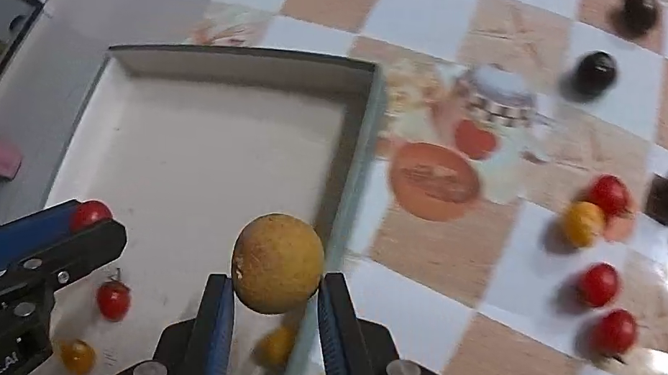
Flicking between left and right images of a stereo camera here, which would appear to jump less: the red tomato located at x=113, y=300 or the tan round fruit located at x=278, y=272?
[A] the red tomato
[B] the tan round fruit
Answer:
A
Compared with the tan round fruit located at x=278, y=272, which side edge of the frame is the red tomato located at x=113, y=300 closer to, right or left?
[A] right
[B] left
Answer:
B
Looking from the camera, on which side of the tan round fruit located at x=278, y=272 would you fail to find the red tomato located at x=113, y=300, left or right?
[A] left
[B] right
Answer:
B
